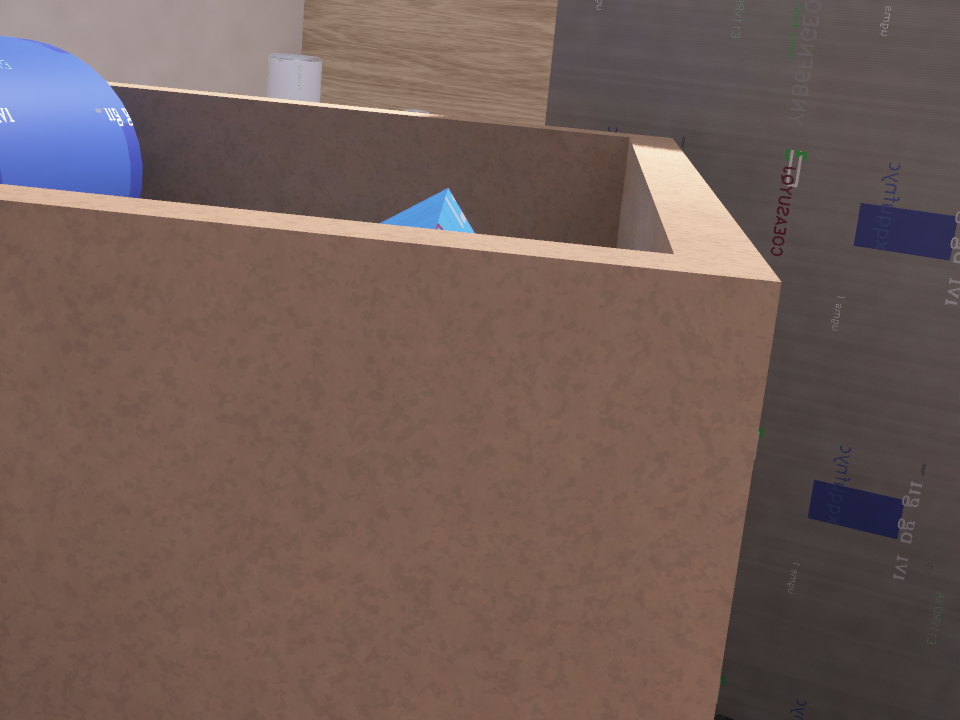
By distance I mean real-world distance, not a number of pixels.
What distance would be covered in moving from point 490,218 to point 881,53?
109 millimetres

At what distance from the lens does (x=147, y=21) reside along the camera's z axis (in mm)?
3119

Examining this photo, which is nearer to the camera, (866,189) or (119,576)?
(119,576)

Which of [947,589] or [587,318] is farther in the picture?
[947,589]

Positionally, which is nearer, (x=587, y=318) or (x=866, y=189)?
(x=587, y=318)

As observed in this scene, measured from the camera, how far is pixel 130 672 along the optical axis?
0.561ft

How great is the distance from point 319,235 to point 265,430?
0.026 meters

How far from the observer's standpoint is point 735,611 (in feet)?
1.249

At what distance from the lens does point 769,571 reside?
374mm

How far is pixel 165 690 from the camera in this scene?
171 mm

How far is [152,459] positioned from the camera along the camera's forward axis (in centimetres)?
16.3

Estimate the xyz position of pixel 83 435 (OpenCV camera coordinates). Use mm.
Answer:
(-50, 10, 163)

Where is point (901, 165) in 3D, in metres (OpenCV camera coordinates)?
(0.110, -0.051, 0.336)

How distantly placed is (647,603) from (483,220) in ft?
0.632

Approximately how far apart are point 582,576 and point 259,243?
57 millimetres

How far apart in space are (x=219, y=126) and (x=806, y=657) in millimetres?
222

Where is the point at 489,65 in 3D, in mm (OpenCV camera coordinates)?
(23, -724, 3177)

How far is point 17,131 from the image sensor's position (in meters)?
0.257

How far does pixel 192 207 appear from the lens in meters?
0.164

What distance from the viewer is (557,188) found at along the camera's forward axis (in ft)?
1.109

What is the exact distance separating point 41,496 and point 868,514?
25.4 cm
